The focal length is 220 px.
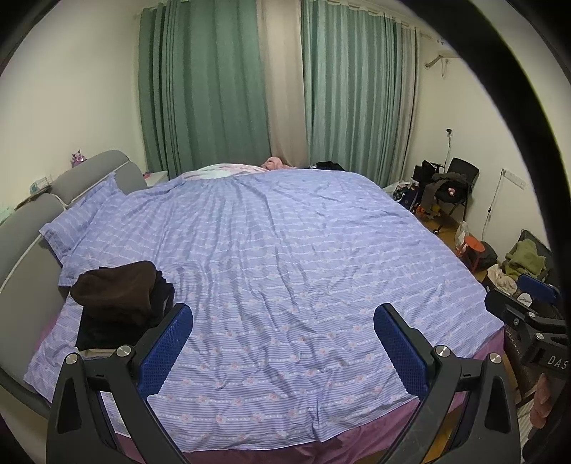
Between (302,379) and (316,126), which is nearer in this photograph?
(302,379)

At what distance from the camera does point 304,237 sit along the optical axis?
0.875 m

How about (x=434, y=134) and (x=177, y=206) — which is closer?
(x=177, y=206)

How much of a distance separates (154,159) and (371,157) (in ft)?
8.104

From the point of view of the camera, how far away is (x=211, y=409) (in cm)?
35.3

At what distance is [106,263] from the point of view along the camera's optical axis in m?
0.611

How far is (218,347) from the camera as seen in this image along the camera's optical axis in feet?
1.593

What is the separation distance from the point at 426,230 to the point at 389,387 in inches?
34.56

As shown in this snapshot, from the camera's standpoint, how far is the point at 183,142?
1.902m

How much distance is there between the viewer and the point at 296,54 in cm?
154.3

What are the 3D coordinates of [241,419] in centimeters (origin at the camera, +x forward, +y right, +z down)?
(34.3, -9.0, 37.0)

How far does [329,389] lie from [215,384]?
25.7cm

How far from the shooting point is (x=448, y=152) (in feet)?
6.345

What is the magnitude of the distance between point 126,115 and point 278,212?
2.066 metres

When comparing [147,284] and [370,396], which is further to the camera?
[147,284]

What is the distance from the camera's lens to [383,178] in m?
2.571

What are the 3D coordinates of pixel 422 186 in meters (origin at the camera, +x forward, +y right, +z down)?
(2.118, 1.589, -0.636)
